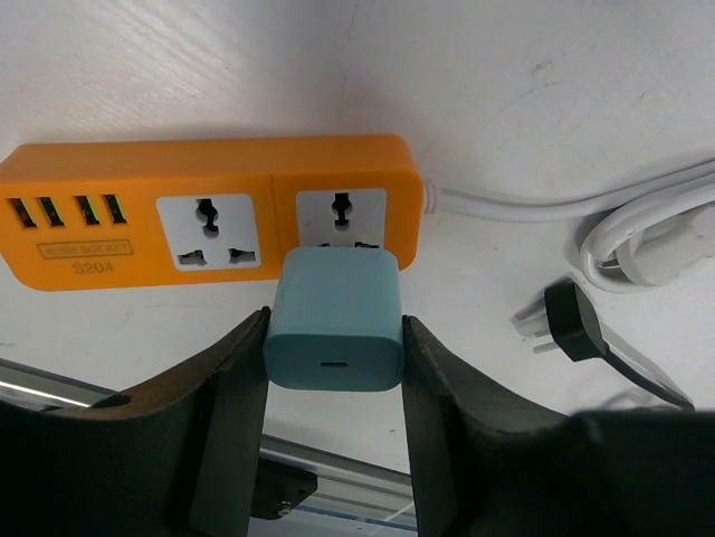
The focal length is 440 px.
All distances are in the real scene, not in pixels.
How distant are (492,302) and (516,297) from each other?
0.014 meters

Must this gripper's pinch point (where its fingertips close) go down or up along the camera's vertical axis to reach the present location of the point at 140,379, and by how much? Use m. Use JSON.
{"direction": "down", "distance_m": 0.046}

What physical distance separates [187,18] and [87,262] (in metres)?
0.096

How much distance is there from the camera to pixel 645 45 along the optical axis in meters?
0.167

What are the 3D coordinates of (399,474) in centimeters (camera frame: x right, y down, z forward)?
(3.7, 17.2, 36.8)

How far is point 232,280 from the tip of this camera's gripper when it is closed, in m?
0.056

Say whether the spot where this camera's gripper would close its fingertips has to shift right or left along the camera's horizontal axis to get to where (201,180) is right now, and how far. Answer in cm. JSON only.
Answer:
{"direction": "left", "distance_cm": 4.7}

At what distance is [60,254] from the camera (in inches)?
6.39

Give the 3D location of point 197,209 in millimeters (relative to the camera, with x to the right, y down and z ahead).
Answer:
(-58, -22, 158)

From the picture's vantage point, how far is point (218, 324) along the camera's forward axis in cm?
23.5

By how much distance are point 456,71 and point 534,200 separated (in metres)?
0.076

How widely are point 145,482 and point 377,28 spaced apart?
15.3cm

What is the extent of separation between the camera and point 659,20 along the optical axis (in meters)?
0.162

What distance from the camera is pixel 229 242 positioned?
0.168 metres

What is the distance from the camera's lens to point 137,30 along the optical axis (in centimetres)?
14.6

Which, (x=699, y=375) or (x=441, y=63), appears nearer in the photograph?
(x=441, y=63)

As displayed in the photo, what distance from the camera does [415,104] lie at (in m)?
0.173

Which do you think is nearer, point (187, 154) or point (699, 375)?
point (187, 154)

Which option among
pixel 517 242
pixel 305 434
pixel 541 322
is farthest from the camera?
pixel 305 434

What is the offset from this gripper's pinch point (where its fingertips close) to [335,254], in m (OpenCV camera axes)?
(-0.001, -0.023, 0.003)

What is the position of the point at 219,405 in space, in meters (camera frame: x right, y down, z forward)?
(-0.027, 0.026, 0.086)

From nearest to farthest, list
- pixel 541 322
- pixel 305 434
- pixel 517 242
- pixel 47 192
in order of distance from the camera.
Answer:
pixel 47 192 < pixel 517 242 < pixel 541 322 < pixel 305 434

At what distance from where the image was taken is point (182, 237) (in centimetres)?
16.4

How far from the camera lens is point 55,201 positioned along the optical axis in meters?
0.150

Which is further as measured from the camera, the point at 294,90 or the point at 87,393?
the point at 87,393

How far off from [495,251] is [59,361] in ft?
0.800

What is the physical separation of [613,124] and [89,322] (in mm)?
267
